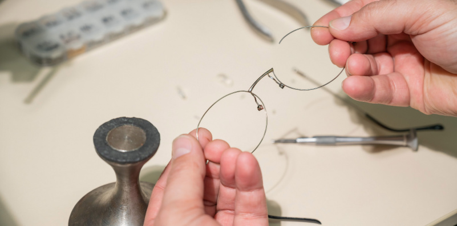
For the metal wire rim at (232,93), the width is 0.045 m.
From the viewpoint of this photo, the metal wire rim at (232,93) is 0.419 m away.
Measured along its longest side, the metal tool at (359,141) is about 0.099 m.
